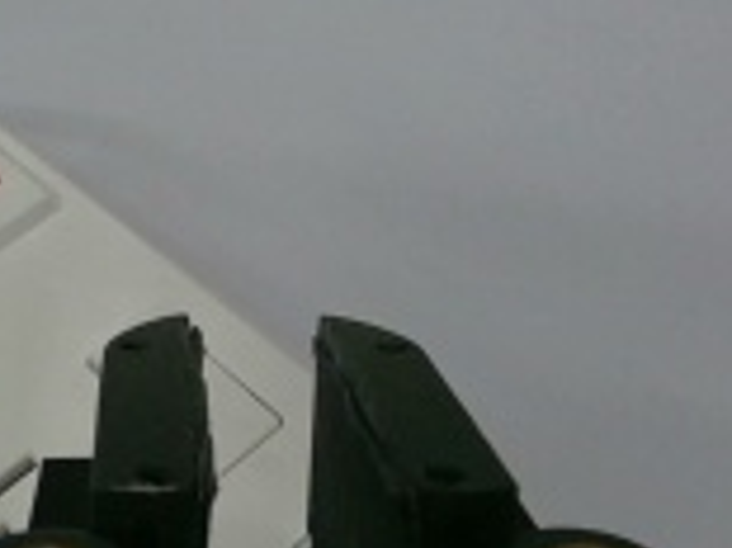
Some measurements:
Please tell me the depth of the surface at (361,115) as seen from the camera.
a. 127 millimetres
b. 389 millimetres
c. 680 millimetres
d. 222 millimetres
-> d
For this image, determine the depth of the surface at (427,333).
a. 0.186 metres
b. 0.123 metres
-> a
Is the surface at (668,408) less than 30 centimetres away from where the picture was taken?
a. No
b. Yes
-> b
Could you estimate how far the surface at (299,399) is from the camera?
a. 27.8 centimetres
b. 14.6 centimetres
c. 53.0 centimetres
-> b
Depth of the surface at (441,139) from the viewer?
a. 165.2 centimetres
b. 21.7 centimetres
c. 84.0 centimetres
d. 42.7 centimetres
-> b
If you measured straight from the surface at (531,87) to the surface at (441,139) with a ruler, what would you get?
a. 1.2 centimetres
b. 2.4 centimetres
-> b
